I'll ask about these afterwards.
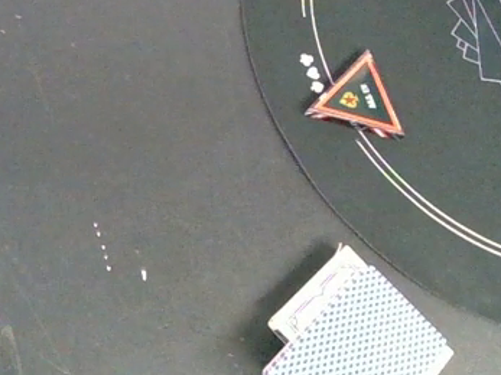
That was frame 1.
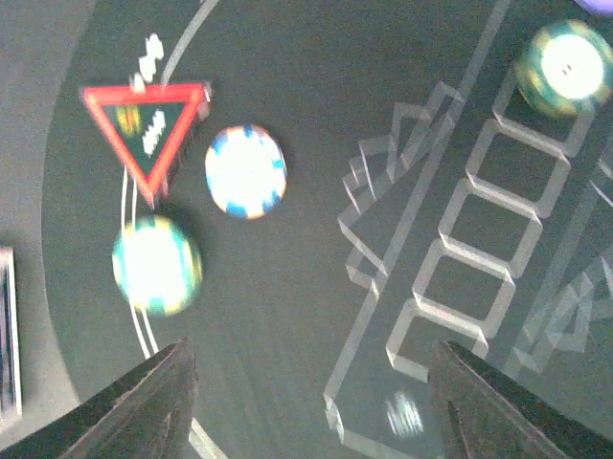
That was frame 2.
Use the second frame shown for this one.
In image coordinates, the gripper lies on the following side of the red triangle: right.
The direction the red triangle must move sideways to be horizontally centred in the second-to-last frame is left.
